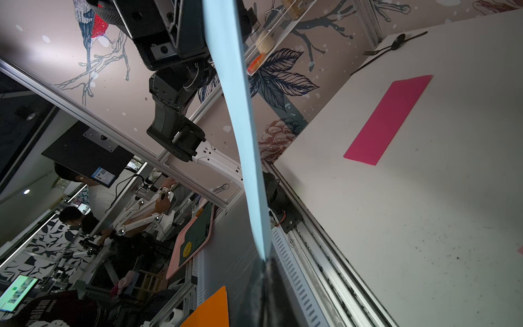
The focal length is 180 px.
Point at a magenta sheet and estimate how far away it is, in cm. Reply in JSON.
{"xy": [371, 142], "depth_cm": 53.2}
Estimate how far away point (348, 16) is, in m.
0.78
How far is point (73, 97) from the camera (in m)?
0.61
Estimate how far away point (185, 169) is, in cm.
80.6
